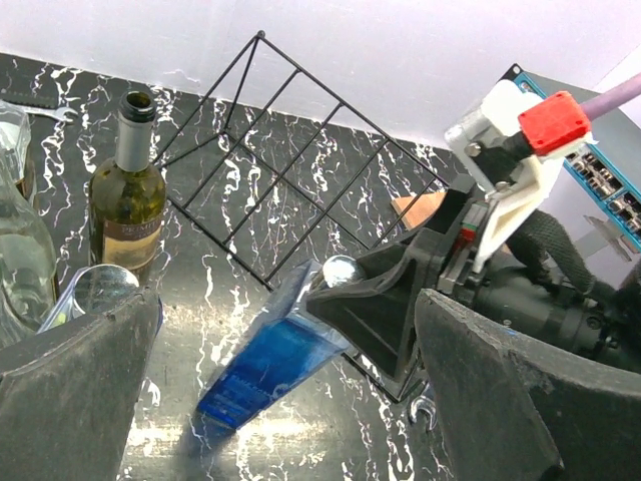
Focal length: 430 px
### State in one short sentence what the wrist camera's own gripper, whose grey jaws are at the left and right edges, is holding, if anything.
The grey jaws at the edges are open and don't appear to be holding anything.

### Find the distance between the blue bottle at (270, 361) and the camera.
357 mm

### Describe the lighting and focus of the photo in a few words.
Brightly lit and mostly in focus.

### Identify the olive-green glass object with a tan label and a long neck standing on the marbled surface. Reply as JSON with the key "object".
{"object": "wine bottle"}

